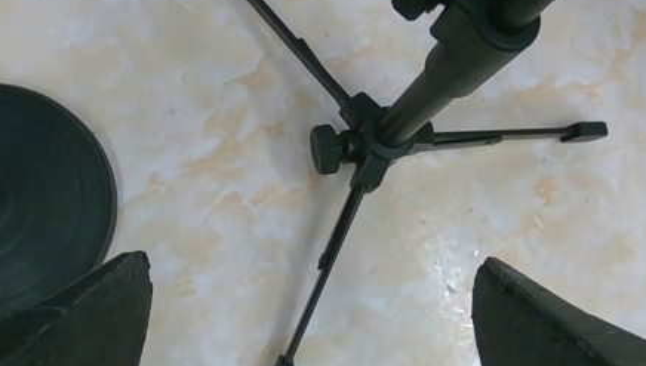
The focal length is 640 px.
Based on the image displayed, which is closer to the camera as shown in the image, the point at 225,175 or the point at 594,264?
the point at 225,175

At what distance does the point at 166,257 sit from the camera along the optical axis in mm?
289

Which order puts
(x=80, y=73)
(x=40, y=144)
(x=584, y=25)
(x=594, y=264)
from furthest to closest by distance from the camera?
(x=584, y=25) → (x=594, y=264) → (x=80, y=73) → (x=40, y=144)

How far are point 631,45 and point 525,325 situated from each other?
29.1 cm

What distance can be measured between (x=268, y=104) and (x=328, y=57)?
0.04 m

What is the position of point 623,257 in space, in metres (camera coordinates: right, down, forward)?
(0.152, 0.038, 0.328)

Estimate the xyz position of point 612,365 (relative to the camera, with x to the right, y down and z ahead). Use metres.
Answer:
(0.038, 0.024, 0.085)

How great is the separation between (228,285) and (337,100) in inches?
3.86

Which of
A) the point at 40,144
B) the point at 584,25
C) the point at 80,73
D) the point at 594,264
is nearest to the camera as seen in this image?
the point at 40,144

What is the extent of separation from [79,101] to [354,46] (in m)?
0.14

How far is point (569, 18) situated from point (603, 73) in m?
0.04

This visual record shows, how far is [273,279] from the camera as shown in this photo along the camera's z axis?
296 mm

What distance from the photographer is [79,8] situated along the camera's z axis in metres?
0.30

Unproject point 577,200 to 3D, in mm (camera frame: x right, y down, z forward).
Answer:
(129, 9, 329)

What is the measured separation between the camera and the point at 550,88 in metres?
0.34

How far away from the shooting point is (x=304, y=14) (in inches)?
12.69

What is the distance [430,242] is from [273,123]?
0.10 metres

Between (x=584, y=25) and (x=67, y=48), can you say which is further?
(x=584, y=25)

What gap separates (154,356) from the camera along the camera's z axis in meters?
0.28

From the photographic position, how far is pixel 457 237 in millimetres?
315

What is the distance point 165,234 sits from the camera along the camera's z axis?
0.29 metres

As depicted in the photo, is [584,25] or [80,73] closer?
[80,73]

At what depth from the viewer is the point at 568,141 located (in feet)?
1.09
